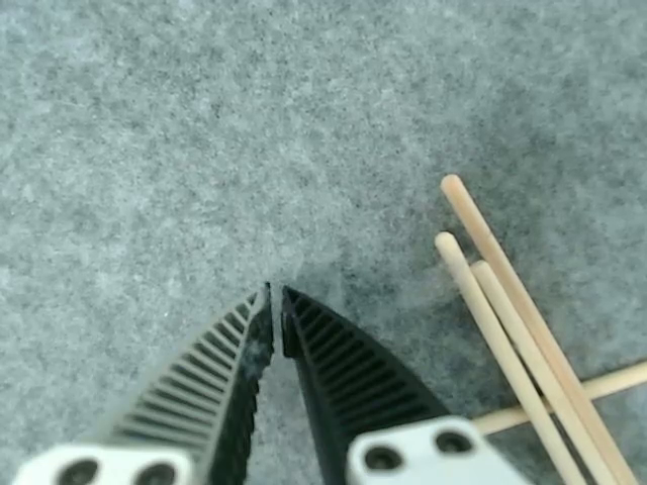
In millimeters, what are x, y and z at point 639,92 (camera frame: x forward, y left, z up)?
(141, -98, 47)

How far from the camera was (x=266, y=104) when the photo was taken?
131mm

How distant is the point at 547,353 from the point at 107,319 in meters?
0.13

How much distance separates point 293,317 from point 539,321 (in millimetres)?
75

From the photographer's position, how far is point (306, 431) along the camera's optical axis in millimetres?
138

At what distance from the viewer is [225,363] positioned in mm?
94

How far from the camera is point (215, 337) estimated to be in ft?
0.33

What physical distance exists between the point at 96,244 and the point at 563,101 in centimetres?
14.4

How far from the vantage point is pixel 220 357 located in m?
0.10

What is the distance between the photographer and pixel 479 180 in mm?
138

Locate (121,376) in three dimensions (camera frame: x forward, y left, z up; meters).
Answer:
(0.133, 0.058, -0.039)

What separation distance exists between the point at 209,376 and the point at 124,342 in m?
0.06

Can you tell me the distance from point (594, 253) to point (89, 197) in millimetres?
152

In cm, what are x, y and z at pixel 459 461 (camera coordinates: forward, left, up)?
(6.9, -2.1, -3.3)

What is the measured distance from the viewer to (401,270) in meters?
0.14

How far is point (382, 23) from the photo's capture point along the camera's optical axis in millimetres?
132

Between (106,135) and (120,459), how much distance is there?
0.300 feet

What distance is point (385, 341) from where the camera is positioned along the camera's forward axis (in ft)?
0.46
